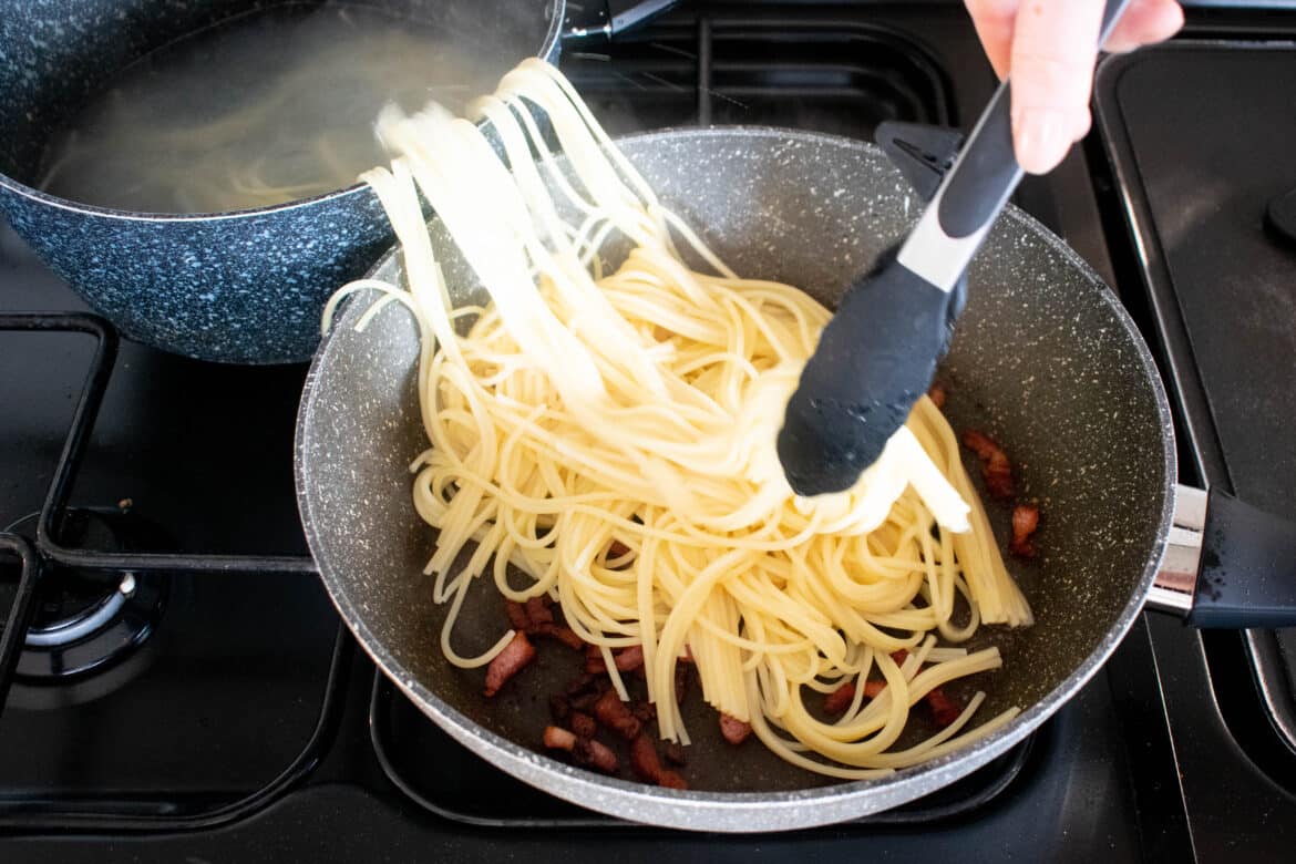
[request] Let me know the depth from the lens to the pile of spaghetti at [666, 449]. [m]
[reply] Somewhere near 0.452 m.
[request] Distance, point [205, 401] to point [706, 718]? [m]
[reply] I get 0.204 m.
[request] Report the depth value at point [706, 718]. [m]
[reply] About 0.437 m from the camera.
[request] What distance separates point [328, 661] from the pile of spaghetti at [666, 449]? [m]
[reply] Estimated: 0.123 m.
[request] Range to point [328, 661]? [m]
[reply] About 0.440 m.
